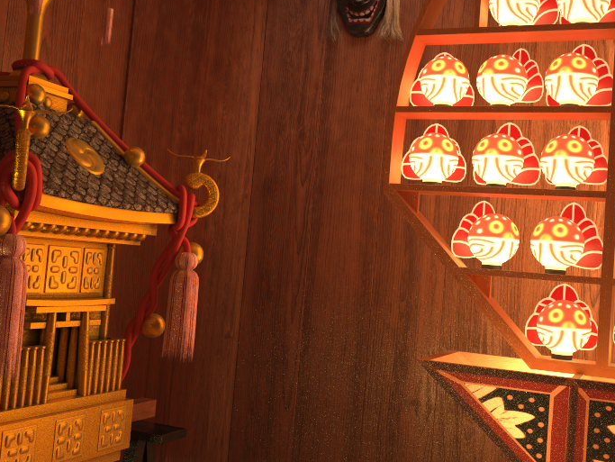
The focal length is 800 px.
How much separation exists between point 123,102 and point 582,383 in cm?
151

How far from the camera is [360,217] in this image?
293cm

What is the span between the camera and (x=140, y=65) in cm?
244

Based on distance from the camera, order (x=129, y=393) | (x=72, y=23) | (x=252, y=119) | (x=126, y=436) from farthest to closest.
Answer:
(x=252, y=119)
(x=129, y=393)
(x=72, y=23)
(x=126, y=436)

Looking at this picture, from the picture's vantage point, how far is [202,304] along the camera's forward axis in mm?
2860

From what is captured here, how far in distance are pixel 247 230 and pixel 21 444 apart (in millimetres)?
1756

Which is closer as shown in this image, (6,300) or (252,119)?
(6,300)

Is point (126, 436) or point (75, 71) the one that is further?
point (75, 71)

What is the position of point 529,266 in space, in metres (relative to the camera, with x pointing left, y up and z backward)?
(-0.75, -0.12, -2.66)

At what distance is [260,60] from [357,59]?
0.41m

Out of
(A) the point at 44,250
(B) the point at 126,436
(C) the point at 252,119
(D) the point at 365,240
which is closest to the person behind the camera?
(A) the point at 44,250

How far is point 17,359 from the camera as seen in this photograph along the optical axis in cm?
128

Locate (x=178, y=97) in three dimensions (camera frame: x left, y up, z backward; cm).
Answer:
(42, 44, -266)

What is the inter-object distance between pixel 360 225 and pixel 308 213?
0.22m

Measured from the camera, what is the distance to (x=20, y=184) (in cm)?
127

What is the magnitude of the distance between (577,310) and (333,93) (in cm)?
137

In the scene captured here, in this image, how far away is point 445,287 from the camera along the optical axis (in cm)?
278

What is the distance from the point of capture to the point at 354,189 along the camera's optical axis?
295 centimetres

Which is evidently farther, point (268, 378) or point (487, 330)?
point (268, 378)

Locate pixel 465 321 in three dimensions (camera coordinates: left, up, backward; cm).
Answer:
(-55, -32, -274)

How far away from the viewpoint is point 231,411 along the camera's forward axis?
10.2 ft

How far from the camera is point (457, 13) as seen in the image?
2.83 metres

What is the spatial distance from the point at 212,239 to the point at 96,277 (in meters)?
1.25
